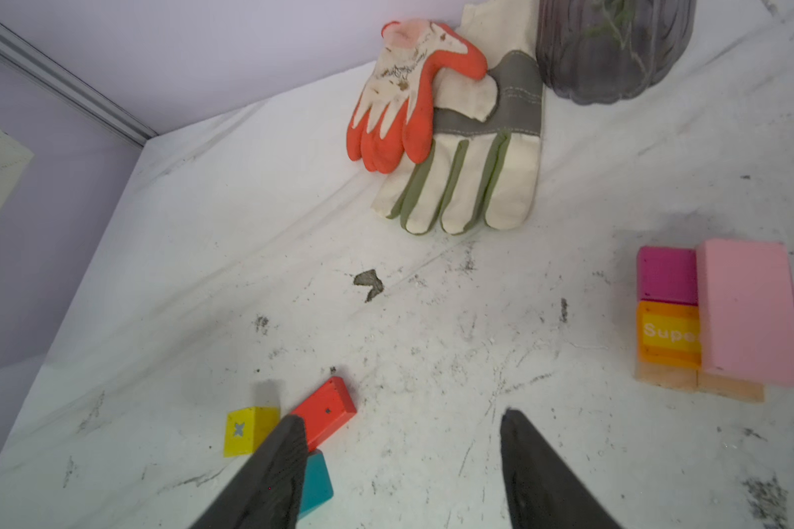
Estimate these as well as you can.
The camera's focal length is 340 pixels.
Suppose the pale pink bar @ (744,282) is to be moved into the yellow star cube @ (249,424)'s column of the photo. Is the needed shift toward the right?
A: yes
B: no
B
Shifting the gripper to the camera's right: is that moving closer to the red block @ (326,411)?
A: yes
B: no
B
Seen from the camera, does reaching the teal block @ (319,492) from its right put the hand between the pale pink bar @ (744,282) and the teal block @ (319,492)?
A: no
B: yes
B
To approach the teal block @ (319,492) from its side facing away from the gripper, should you come in from the left or right, in the camera's view?
A: left
B: right
A
Which would a lidar pulse from the camera bounce back from later: the pale pink bar @ (744,282) or the teal block @ (319,492)?
A: the teal block
B: the pale pink bar
A
On which side of the magenta block @ (665,266), right or left as the camera sees it, should a brace go so it doesn't tip when the gripper pulls it sideways?
A: right
B: left
B
